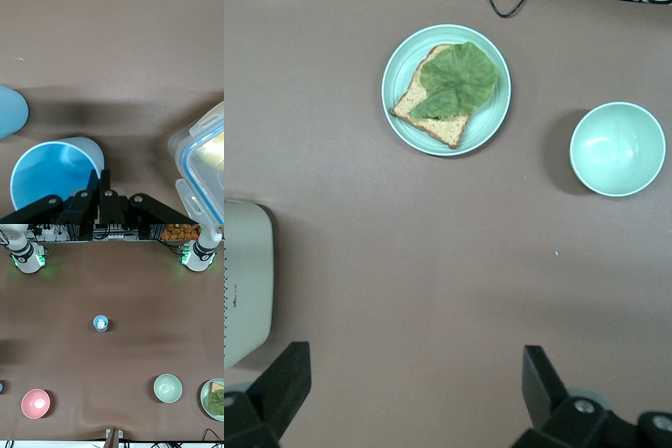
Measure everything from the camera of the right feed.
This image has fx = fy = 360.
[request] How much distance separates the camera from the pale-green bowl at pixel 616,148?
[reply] 55.6 cm.
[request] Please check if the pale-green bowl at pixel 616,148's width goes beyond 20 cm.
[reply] No.
